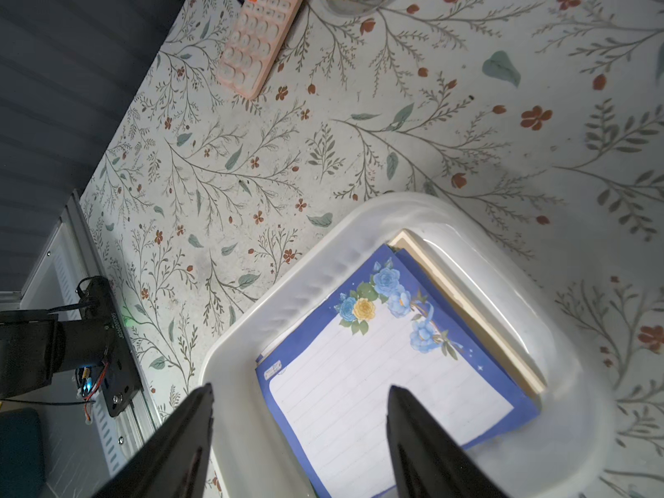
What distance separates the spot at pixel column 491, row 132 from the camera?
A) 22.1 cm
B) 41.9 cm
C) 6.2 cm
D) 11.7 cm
A

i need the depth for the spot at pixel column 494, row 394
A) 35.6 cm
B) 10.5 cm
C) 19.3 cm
C

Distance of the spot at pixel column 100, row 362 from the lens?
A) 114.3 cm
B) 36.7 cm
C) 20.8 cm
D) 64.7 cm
B

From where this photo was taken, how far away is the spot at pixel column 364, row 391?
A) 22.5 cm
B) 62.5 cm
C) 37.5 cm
A

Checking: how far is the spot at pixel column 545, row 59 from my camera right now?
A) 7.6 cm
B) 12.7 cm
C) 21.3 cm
C

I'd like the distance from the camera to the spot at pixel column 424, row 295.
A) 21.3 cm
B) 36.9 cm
A

